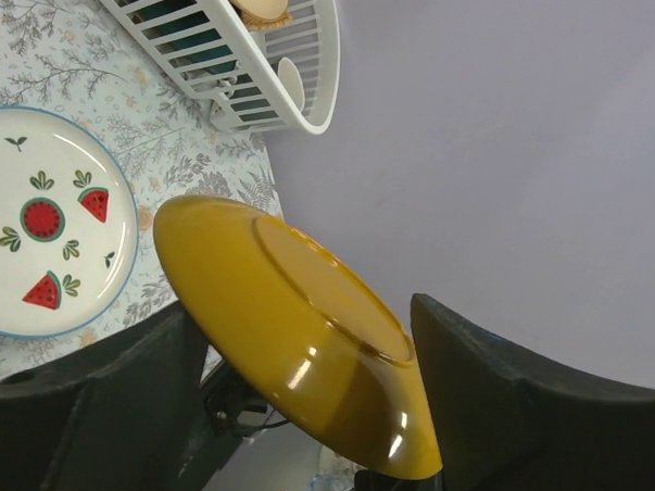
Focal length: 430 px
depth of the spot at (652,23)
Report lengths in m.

~0.564 m

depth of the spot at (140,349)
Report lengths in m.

~0.089 m

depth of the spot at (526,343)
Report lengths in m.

~0.784 m

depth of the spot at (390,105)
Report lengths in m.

~0.727 m

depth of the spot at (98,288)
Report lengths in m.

~0.428 m

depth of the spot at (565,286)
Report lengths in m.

~0.721 m

